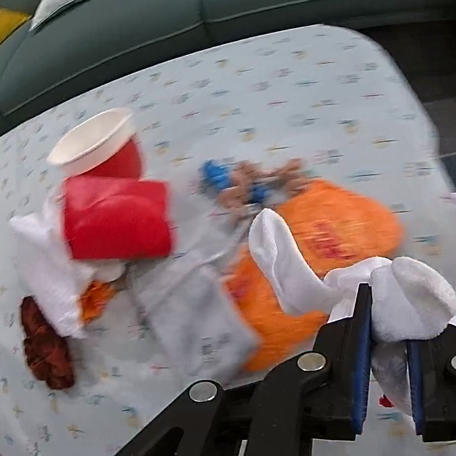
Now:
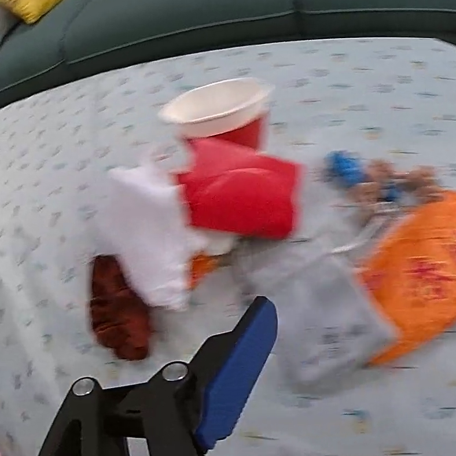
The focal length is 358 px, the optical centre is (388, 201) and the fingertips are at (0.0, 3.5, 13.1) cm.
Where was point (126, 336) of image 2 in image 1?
[51, 368]
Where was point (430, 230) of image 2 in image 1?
[289, 226]
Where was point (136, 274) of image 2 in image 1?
[46, 310]
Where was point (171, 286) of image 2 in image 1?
[67, 317]
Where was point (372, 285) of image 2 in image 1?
[239, 291]
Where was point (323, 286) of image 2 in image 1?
[196, 298]
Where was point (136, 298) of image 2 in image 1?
[52, 332]
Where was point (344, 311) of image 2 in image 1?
[215, 321]
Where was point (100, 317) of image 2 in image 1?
[31, 355]
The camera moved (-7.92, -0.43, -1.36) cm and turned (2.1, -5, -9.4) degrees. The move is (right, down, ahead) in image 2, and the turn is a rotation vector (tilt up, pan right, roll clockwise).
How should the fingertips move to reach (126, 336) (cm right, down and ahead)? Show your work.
Match in image 1: (51, 368)
Lens distortion: too large to triangulate
Depth ~ 19.2 cm
Right of the camera ~ -18.9 cm
Down from the camera ~ 9.7 cm
Offset = (right, down, depth) - fingertips = (-18.9, 9.7, 19.2) - (0.0, 3.5, 13.1) = (-18.9, 6.2, 6.1) cm
Between the fingers? no
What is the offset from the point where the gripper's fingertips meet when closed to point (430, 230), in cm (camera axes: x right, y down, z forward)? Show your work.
Match in image 1: (289, 226)
Lens distortion: small
With the camera's turn undone = (289, 226) rotated by (-2.1, 5, 9.4) degrees = (318, 225)
Shift in x = 318 - 430 = -112 px
Pixels from centre = 318 - 388 = -70 px
Depth = (focal length * move right - pixels from centre * move ahead) / shift = (358 * (-7.92) - (-70) * (-1.36)) / (-112) = (-2835.36 - 95.2) / (-112) = -2930.56 / (-112) = 26.2 cm
Right of the camera = (x - centre x) * depth / focal length = (430 - 388) * 26.2 / 358 = 3.1 cm
Down from the camera = (y - centre y) * depth / focal length = (230 - 201) * 26.2 / 358 = 2.1 cm
Offset = (right, down, depth) - fingertips = (3.1, 2.1, 26.2) - (0.0, 3.5, 13.1) = (3.1, -1.4, 13.1) cm
Between the fingers? no
